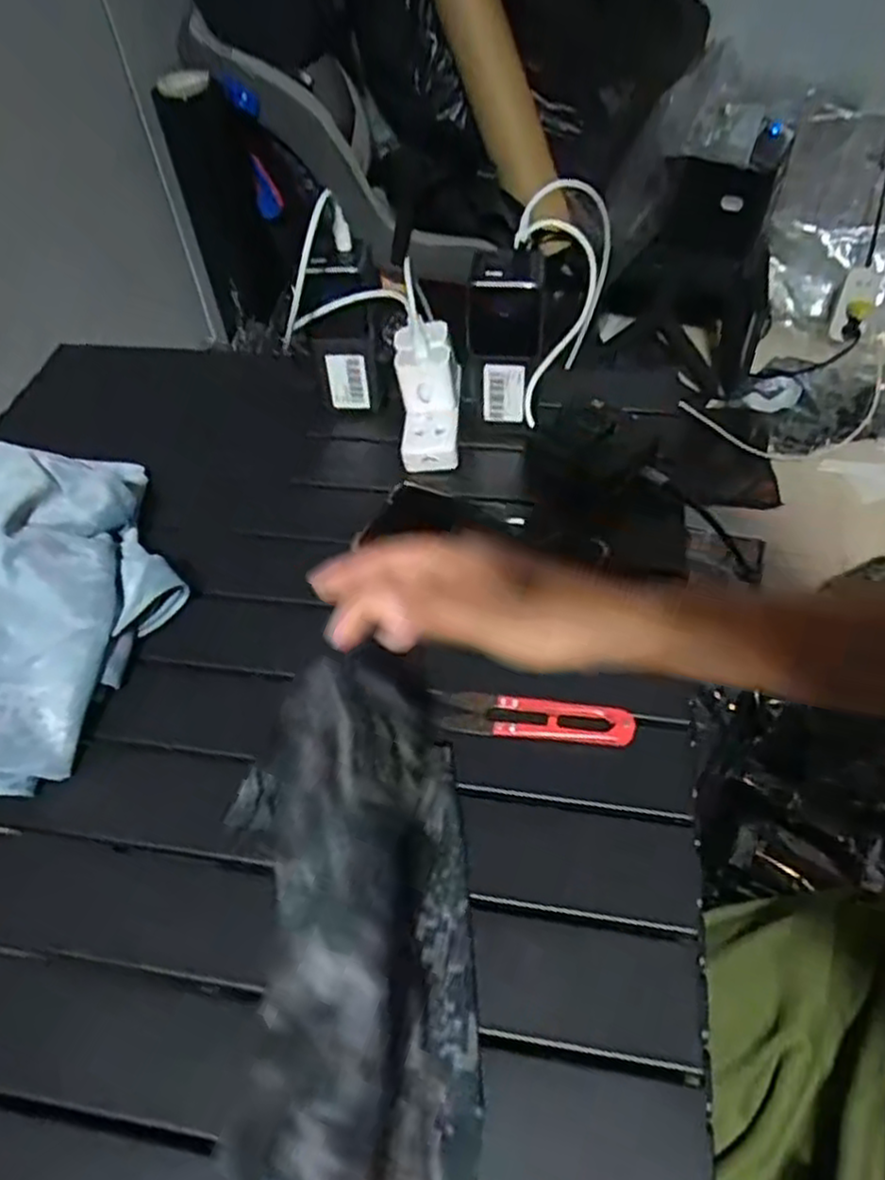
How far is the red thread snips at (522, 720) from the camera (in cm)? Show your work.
Opposite edges: (434, 711), (637, 729)
Physical size ~ 12.0 cm
Size in the image = sqrt((637 - 434)**2 + (729 - 711)**2) = 204 px
Focal length ~ 740 px
Depth = focal length * physical size / size in the image = 740 * 12.0 / 204 = 43.5 cm
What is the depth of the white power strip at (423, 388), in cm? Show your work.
Opposite edges: (423, 321), (434, 473)
Physical size ~ 11.9 cm
Size in the image = sqrt((434 - 423)**2 + (473 - 321)**2) = 152 px
Depth = focal length * physical size / size in the image = 740 * 11.9 / 152 = 57.9 cm
